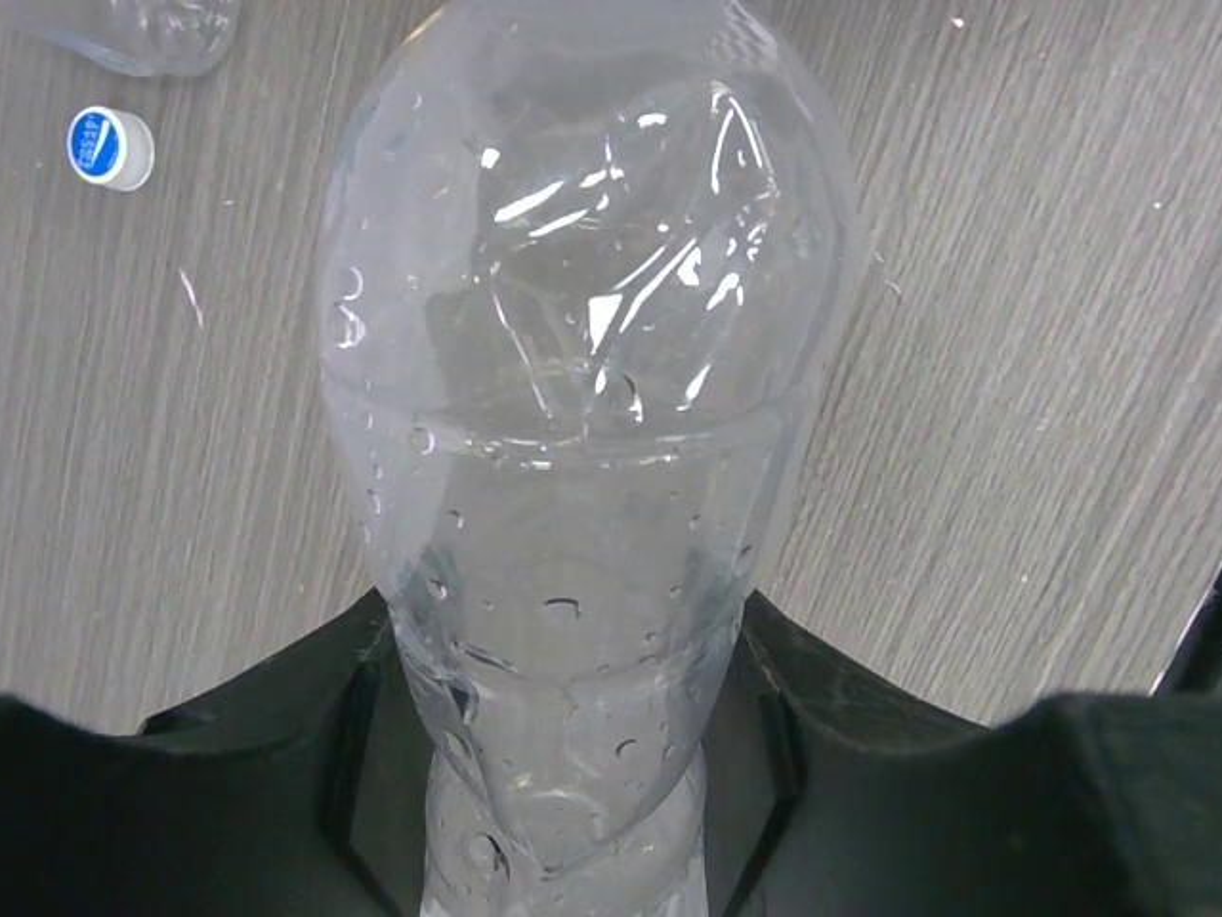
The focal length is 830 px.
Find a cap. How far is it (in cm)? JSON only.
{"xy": [109, 134], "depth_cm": 31.9}
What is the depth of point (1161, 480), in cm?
24.3
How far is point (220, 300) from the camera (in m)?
0.332
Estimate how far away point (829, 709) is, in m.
0.075
